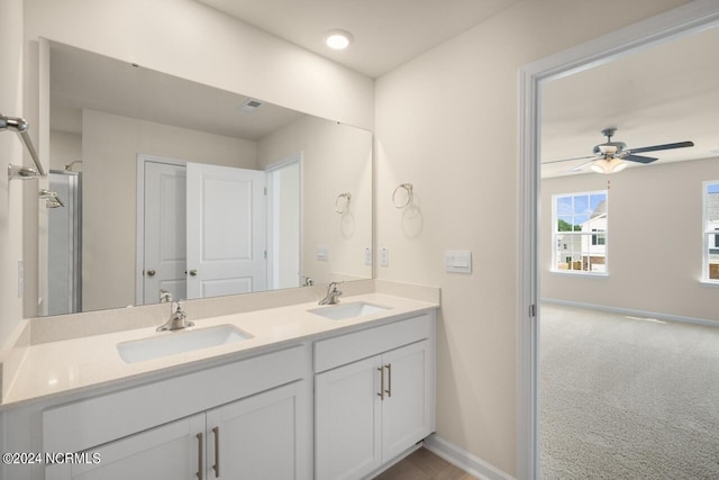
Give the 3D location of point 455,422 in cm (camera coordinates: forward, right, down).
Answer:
(196, 56, 107)

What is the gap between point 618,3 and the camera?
137cm

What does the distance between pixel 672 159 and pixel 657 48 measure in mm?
4046

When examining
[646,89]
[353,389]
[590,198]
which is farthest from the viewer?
[590,198]

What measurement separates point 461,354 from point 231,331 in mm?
1273

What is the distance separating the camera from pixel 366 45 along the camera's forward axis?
6.77 feet

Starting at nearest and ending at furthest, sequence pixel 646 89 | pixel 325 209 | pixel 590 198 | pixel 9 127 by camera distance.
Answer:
pixel 9 127 → pixel 325 209 → pixel 646 89 → pixel 590 198

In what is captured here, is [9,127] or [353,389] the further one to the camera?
[353,389]

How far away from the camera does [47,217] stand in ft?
4.37

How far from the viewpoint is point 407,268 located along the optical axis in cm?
227

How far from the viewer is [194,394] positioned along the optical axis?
3.74 feet

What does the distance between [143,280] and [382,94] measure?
6.32 ft

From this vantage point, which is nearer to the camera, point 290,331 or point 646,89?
point 290,331

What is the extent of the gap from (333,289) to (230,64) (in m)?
1.41

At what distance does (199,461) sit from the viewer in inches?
44.6

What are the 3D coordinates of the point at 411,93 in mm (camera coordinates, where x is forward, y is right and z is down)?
(2227, 348, -972)

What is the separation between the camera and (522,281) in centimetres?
167

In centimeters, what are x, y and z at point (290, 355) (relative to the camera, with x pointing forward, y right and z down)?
(139, -29, 48)

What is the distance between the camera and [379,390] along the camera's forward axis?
172 centimetres

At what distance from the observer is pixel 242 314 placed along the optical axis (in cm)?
181

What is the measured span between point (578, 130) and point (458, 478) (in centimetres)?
389

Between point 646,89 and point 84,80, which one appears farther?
point 646,89

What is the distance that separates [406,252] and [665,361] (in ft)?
11.0
